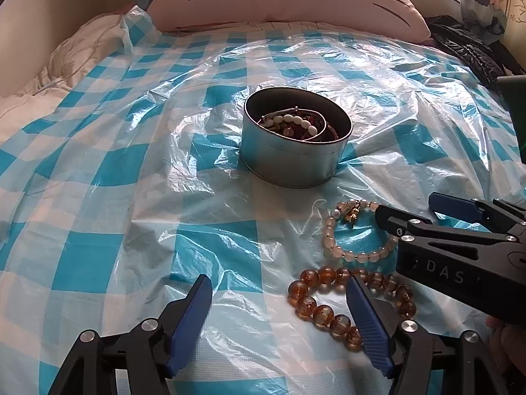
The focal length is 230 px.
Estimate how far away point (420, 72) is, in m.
0.439
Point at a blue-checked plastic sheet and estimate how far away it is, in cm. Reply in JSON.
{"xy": [89, 259], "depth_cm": 13.0}
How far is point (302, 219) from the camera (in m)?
0.172
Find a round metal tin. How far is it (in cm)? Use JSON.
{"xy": [294, 153], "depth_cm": 16.7}
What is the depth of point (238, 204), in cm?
17.5
